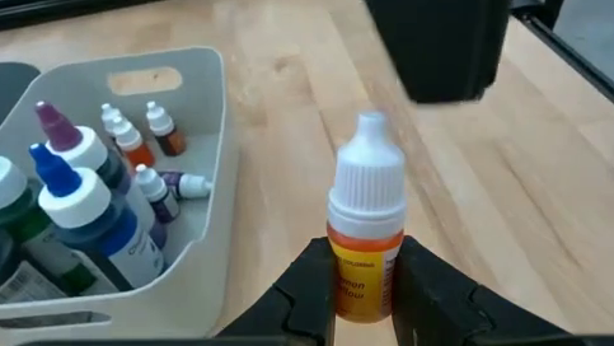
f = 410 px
Q1. Would you say point [62, 258] or point [368, 190] is farther from the camera? Answer in JSON.
A1. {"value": "point [62, 258]"}

Q2. Please verify whether the lens is less than 0.2 metres from point [398, 274]. Answer in JSON.
A2. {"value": true}

Q3. How far off is point [304, 216] from whoever took this picture, in metres? Answer in JSON.
A3. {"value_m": 0.288}

Q4. Is point [4, 293] in excess of 0.4 metres from the lens? Answer in JSON.
A4. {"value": false}

Q5. If I'm looking through this camera, how far away is point [457, 10], in metres? Answer in JSON.
A5. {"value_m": 0.070}

Q6. Distance of point [23, 284] from the lens, in metres? Answer in JSON.
A6. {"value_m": 0.204}

